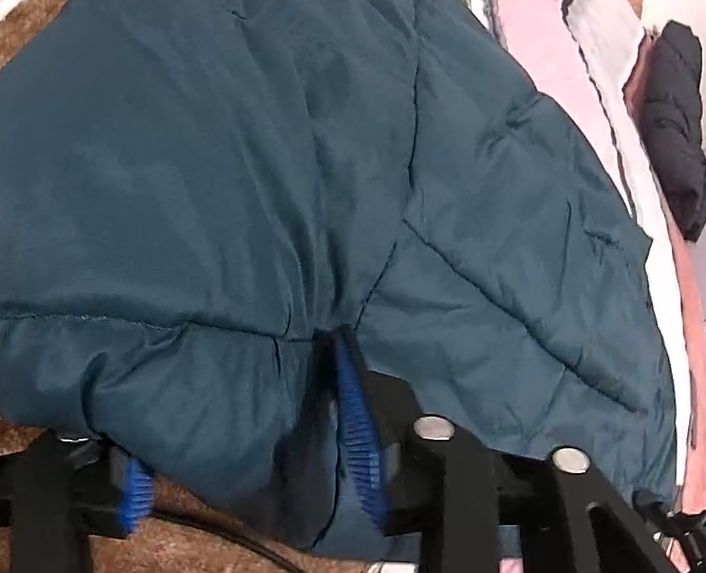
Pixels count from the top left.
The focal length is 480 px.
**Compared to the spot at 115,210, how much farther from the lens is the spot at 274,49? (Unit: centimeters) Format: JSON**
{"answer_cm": 4.8}

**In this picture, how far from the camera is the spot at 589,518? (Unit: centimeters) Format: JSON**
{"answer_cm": 6.8}

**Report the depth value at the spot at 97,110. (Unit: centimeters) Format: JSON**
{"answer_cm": 9.5}

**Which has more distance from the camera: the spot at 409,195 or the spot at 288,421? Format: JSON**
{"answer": "spot at 409,195"}

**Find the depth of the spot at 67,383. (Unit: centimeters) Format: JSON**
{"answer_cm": 7.4}

